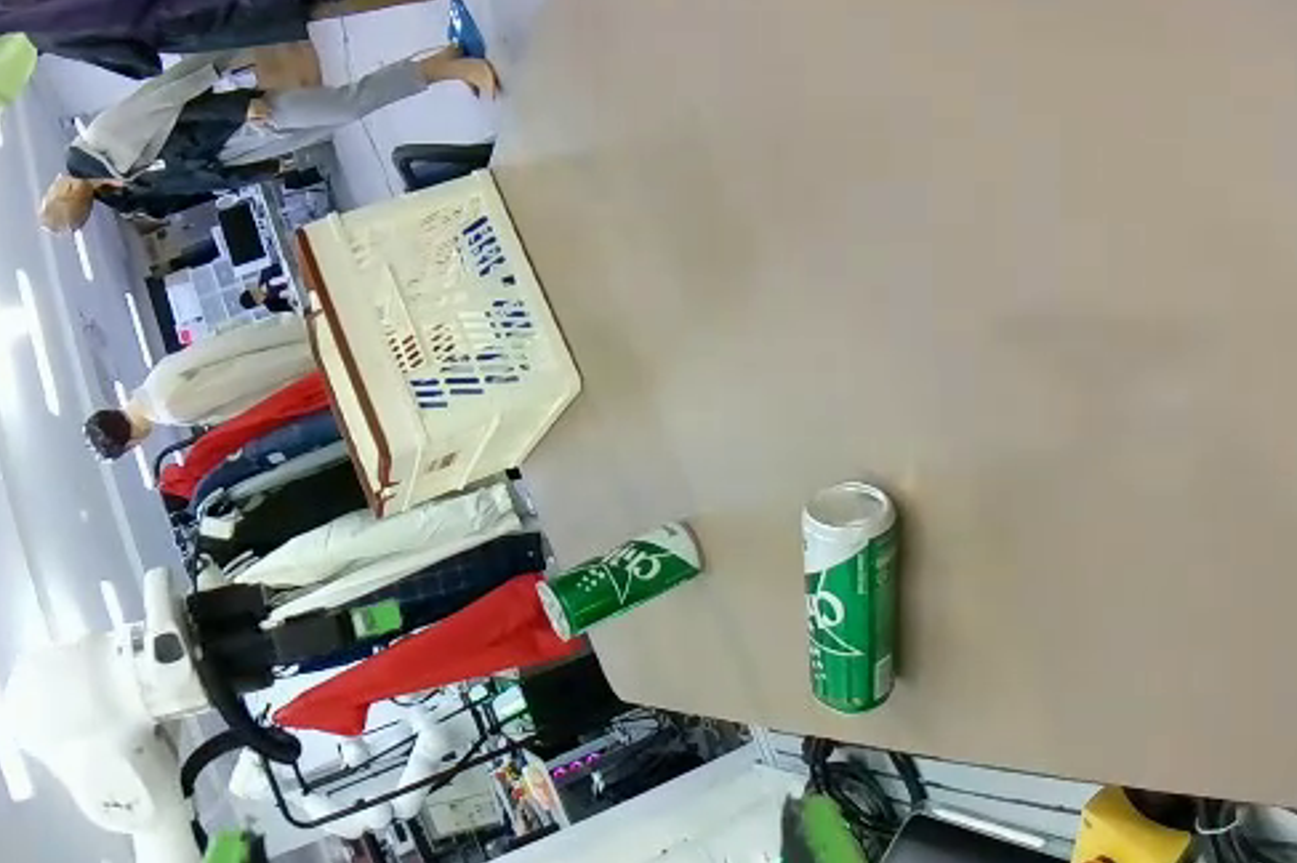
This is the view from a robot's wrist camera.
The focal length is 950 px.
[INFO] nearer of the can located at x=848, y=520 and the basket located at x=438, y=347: The can.
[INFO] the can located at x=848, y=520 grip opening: 0.050 meters.
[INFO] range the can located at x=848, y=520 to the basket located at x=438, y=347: 0.484 meters.
